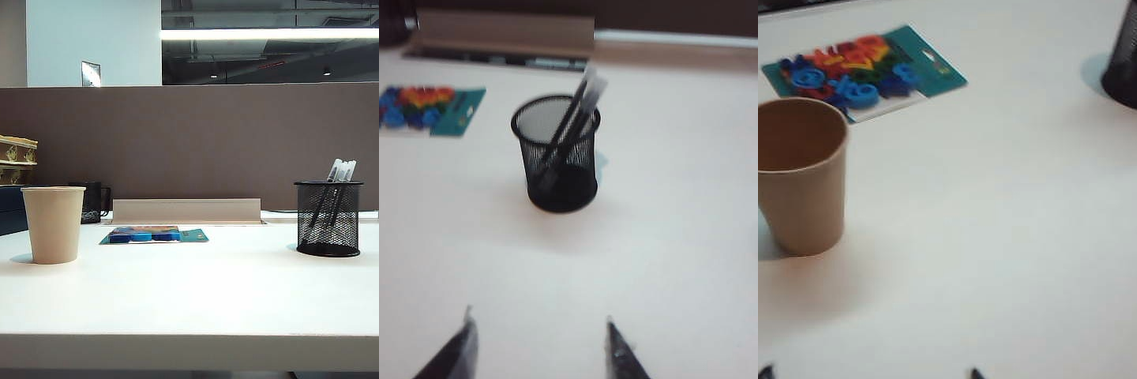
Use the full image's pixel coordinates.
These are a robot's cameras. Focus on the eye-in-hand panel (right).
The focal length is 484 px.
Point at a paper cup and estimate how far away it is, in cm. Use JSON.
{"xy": [792, 186], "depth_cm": 28.8}
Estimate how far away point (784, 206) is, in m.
0.304
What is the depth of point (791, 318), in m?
0.318
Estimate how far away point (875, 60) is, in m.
0.506
